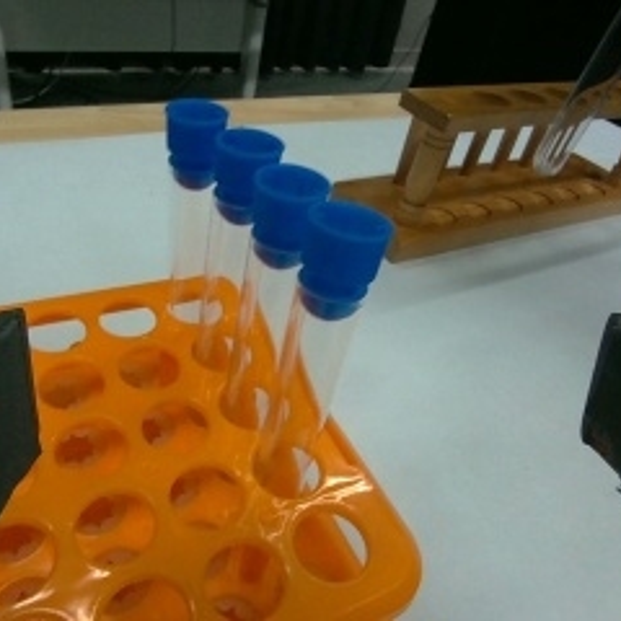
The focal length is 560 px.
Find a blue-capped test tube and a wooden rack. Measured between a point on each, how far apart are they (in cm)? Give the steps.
Blue-capped test tube: pixel (197, 120), depth ≈ 14.1 cm
Wooden rack: pixel (474, 200), depth ≈ 35.8 cm
Difference across the image ≈ 15.6 cm
Depth difference = 35.8 − 14.1 = 21.7 cm
Total distance = √(difference across the image² + depth difference²) = √(15.6² + 21.7²) = 26.7 cm
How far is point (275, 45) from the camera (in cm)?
234.6
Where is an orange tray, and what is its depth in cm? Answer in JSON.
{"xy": [143, 534], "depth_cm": 13.2}
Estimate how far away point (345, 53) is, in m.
2.54
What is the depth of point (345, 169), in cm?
39.8
